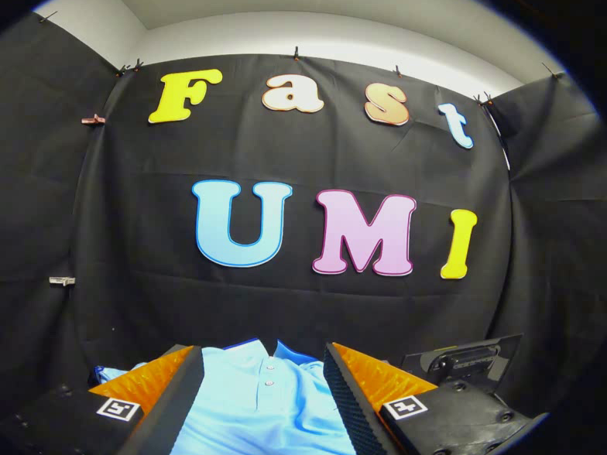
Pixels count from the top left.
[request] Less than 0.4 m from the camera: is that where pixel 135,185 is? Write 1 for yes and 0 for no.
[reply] 0
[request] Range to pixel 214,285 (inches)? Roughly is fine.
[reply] Around 31 in.
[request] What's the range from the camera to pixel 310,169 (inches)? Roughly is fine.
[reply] Its depth is about 34 in.
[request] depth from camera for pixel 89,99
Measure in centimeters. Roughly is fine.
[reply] I'd estimate 62 cm.
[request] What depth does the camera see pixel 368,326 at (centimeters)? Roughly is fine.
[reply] Roughly 83 cm from the viewpoint.
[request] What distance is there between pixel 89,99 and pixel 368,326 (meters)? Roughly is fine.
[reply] ~1.59 m
